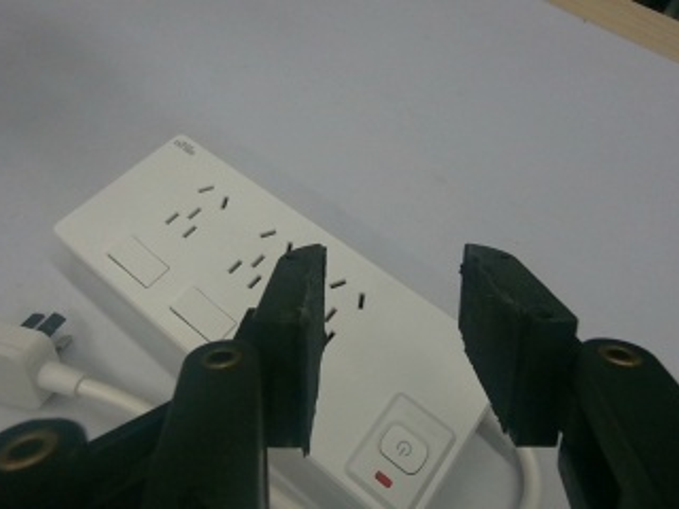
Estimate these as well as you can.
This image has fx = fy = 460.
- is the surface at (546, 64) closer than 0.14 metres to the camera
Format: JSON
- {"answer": false}
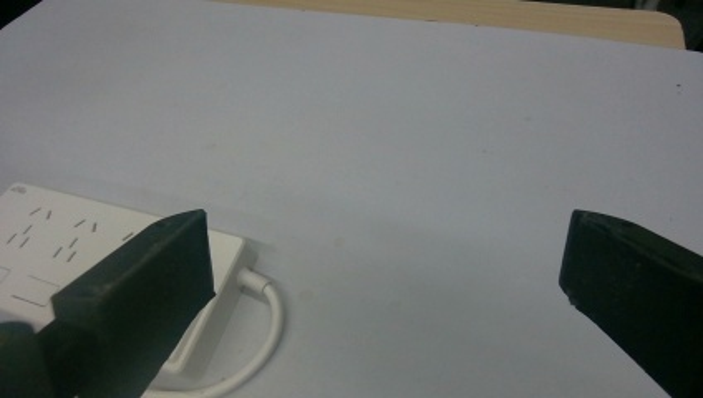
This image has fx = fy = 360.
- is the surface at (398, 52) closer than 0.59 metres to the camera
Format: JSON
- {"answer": true}
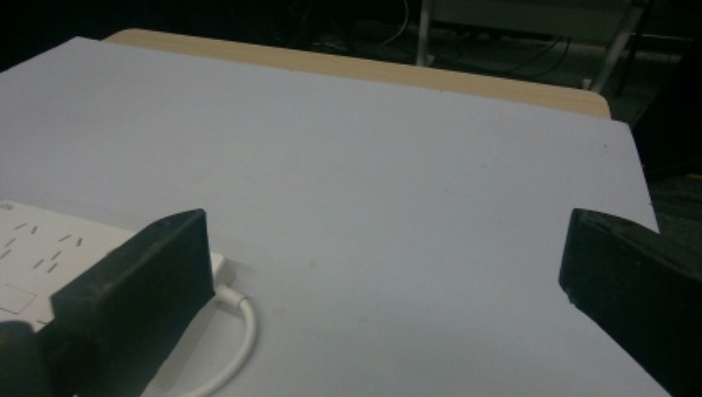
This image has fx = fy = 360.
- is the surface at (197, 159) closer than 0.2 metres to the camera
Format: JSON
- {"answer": false}
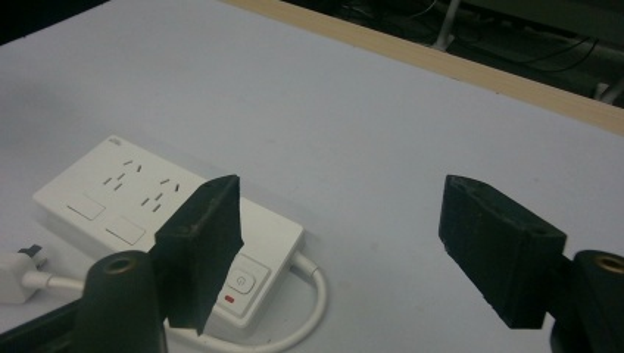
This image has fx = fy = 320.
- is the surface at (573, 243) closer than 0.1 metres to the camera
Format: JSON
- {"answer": false}
